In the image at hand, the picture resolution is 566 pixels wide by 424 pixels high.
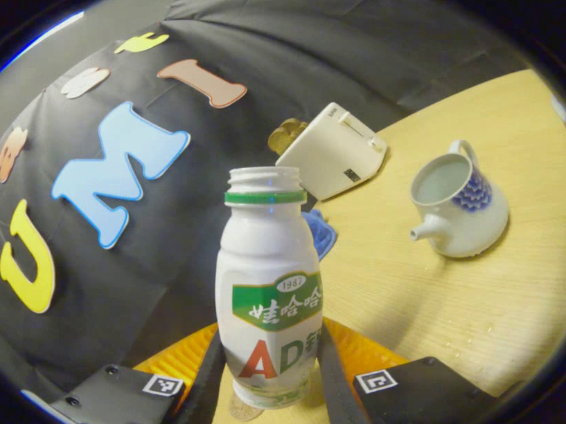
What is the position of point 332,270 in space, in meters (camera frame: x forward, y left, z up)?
(0.344, -0.083, -0.108)

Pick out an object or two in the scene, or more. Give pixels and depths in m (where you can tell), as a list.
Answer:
- small round disc [242, 411]
- table [443, 306]
- white teapot [458, 202]
- blue cloth [320, 229]: 0.413 m
- white bottle [269, 292]: 0.085 m
- white toaster [333, 150]: 0.401 m

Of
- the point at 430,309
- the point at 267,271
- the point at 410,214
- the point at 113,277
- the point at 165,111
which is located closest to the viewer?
the point at 267,271

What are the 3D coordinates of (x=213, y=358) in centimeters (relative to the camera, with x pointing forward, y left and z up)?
(8.1, 3.3, -8.2)

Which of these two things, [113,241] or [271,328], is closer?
[271,328]

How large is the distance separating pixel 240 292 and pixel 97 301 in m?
0.565

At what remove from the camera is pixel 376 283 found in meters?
0.245

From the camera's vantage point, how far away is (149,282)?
0.416 m

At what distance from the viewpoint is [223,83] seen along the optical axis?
0.550m

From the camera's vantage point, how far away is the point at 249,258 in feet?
0.288

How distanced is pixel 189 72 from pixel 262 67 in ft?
0.813

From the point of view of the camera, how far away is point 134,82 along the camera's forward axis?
46.0cm

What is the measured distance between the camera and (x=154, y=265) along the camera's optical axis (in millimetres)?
425

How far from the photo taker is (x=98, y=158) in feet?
1.322

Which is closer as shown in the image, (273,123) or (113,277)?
(113,277)

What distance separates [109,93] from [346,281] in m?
0.854

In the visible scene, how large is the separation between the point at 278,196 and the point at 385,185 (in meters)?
0.372

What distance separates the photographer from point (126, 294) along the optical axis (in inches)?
15.38
